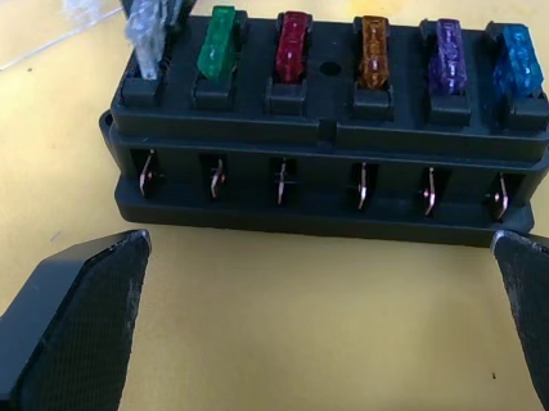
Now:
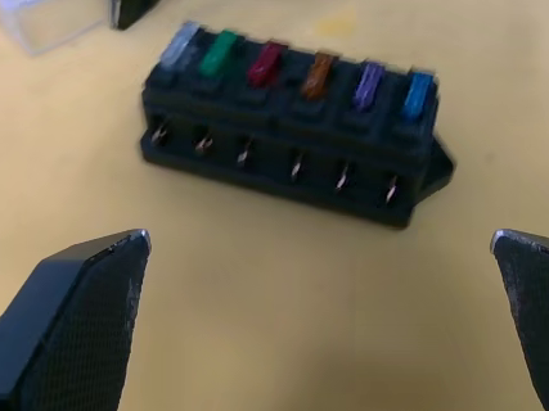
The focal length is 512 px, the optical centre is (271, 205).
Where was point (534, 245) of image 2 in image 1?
on the gripper
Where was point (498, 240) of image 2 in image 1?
on the gripper
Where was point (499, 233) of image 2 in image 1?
on the gripper
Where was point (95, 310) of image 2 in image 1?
on the gripper
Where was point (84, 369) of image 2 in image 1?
on the gripper
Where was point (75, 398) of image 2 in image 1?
on the gripper
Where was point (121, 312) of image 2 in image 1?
on the gripper
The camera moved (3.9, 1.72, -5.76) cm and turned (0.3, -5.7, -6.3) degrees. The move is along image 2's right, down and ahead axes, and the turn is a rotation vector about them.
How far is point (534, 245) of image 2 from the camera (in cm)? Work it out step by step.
Match in image 1: it moves with the camera, so can't triangulate
Estimated depth ≈ 8.7 cm
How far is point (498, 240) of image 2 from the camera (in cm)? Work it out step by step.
Match in image 1: it moves with the camera, so can't triangulate
Estimated depth ≈ 10.1 cm
